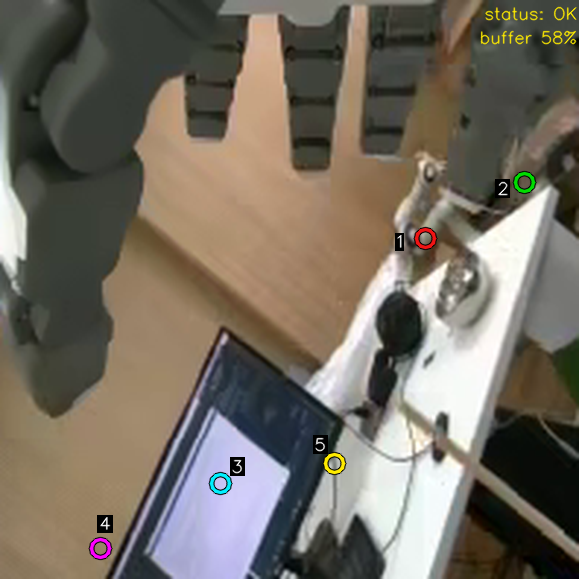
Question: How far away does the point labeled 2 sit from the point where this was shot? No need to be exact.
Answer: Approximately 7 ft

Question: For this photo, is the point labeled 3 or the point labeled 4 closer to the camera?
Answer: The point labeled 3

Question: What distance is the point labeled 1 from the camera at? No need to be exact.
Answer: Approximately 9 ft

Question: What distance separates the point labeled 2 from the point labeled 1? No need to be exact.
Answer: Approximately 2 ft

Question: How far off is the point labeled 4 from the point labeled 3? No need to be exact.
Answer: Approximately 6 ft

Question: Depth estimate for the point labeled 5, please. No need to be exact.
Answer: Approximately 4 ft

